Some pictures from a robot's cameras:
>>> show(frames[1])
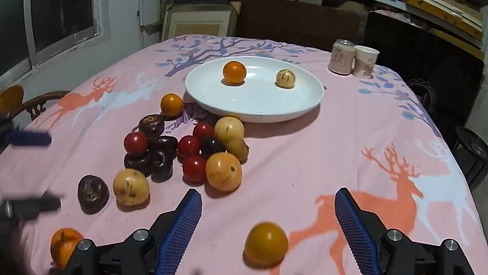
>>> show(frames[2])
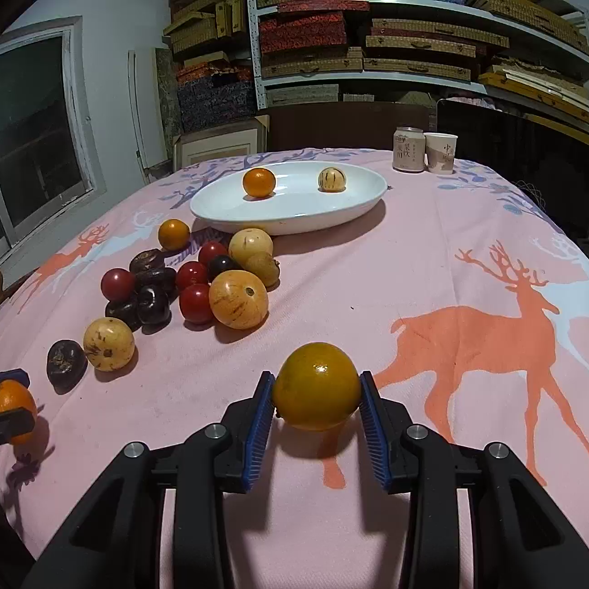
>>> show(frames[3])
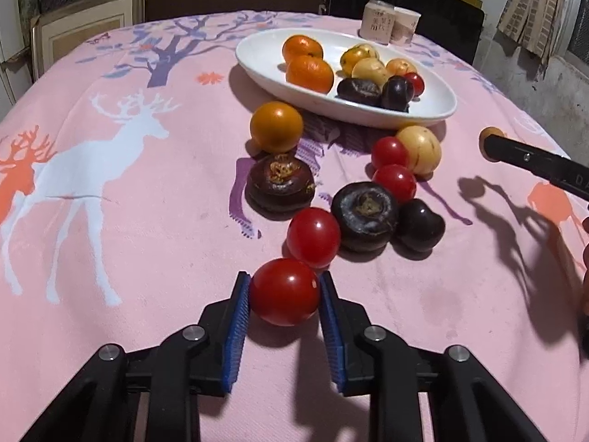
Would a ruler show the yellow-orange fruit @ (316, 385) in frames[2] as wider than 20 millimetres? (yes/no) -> Yes
